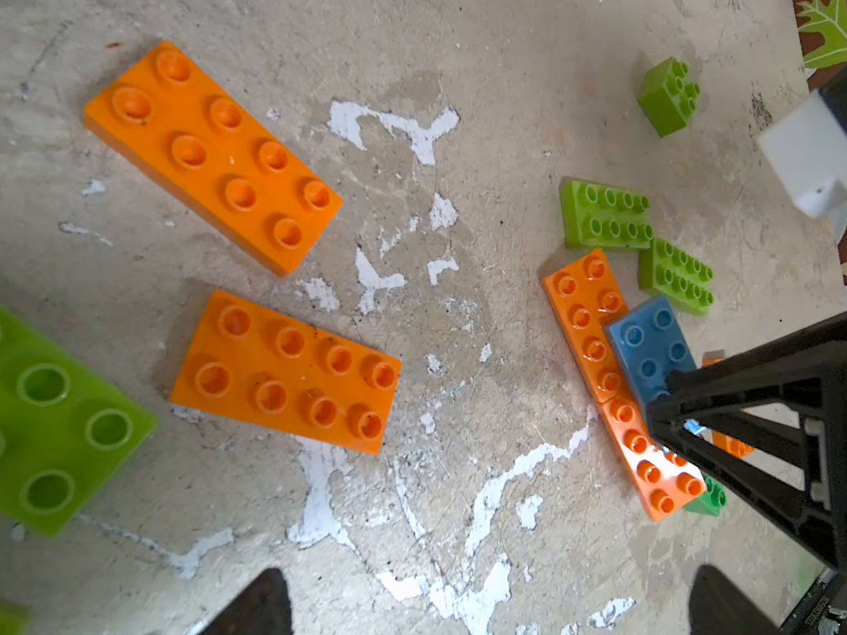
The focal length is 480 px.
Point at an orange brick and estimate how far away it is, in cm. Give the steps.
Pixel: (161, 114)
Opposite edges: (180, 199), (251, 116)
Size in pixels = √((251 − 180)² + (199 − 116)²) = 109 px
Physical size ≈ 3.1 cm
Distance = focal length × physical size / size in pixels = 480 × 3.1 / 109 = 13.7 cm
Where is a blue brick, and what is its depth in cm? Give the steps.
Pixel: (647, 336)
Opposite edges: (634, 309), (665, 381)
Size in pixels = √((665 − 634)² + (381 − 309)²) = 78 px
Physical size ≈ 3.5 cm
Distance = focal length × physical size / size in pixels = 480 × 3.5 / 78 = 21.5 cm
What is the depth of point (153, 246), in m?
0.14
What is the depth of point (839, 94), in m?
0.14
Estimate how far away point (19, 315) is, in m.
0.12
